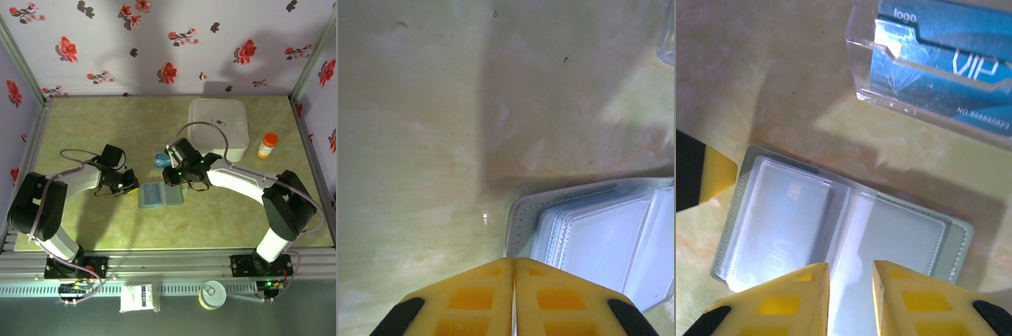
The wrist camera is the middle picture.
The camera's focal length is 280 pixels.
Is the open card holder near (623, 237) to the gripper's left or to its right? right
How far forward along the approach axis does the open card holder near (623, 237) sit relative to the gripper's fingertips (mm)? 26
